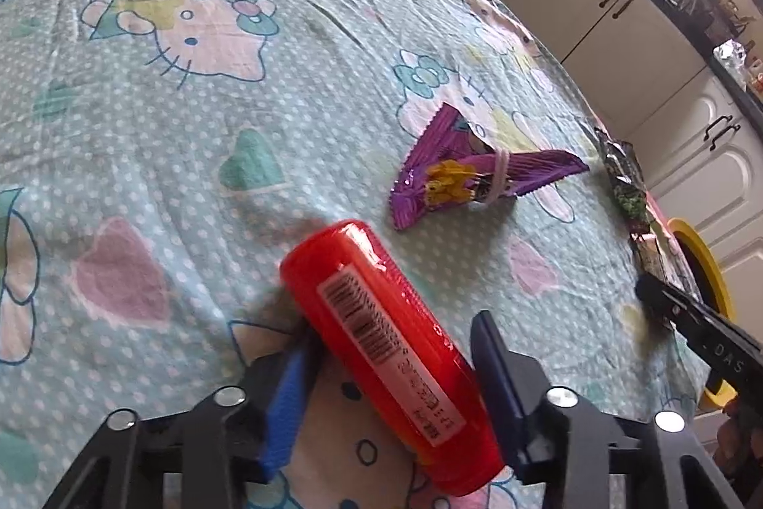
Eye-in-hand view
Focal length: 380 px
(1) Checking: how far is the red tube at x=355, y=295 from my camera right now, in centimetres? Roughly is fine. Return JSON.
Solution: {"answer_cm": 10}
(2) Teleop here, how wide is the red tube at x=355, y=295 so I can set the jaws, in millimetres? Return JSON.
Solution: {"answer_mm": 29}
